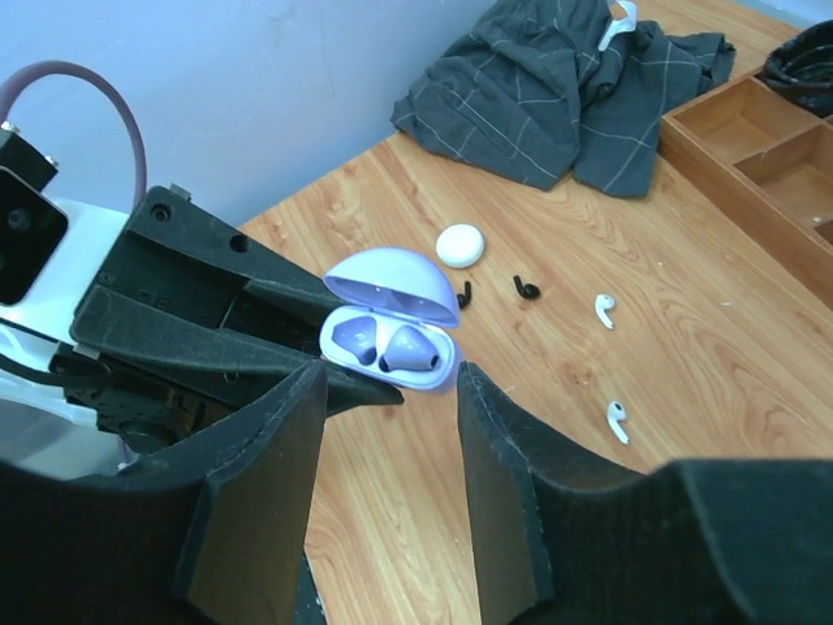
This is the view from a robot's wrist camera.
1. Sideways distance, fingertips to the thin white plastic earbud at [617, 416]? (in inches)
6.5 in to the right
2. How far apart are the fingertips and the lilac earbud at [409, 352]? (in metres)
0.010 m
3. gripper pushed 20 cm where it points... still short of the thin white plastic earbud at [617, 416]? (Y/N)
N
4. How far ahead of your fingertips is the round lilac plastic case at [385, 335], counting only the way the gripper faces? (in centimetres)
1.6 cm
